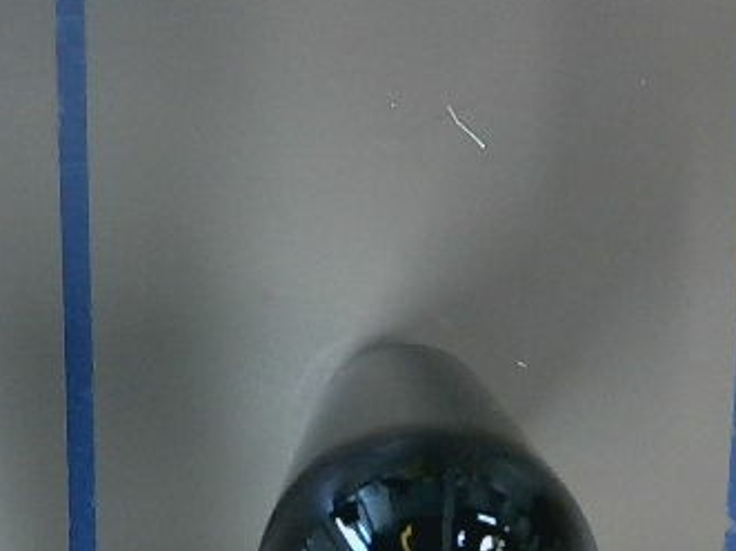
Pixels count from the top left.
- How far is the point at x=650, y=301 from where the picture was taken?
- 14.4 inches
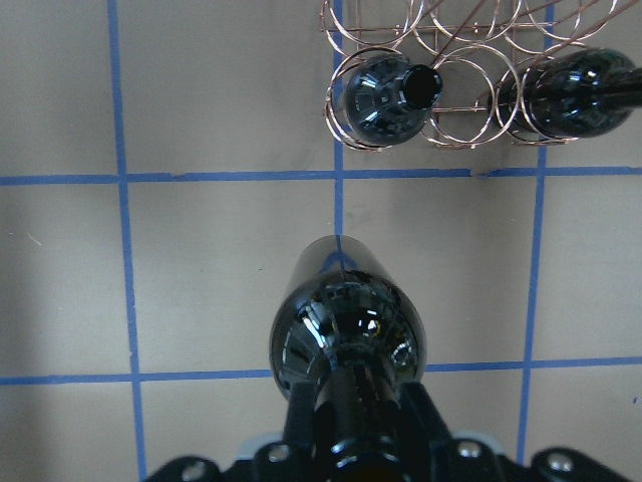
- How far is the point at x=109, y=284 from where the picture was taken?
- 21.3 inches
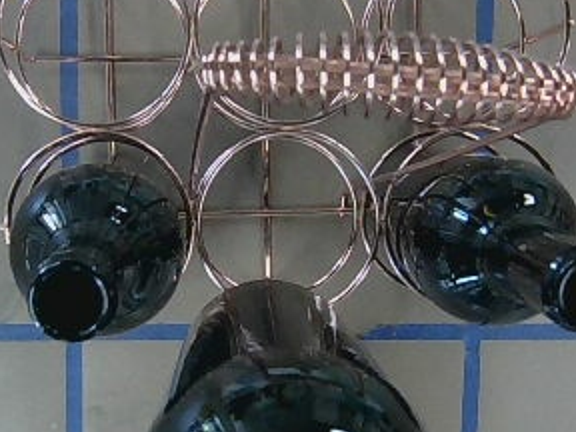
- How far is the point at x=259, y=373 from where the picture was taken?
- 8.4 inches
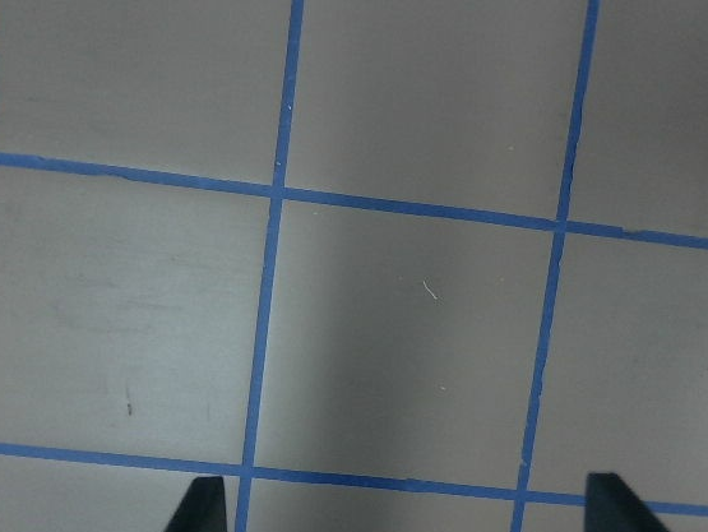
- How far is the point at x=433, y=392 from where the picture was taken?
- 19.9 inches
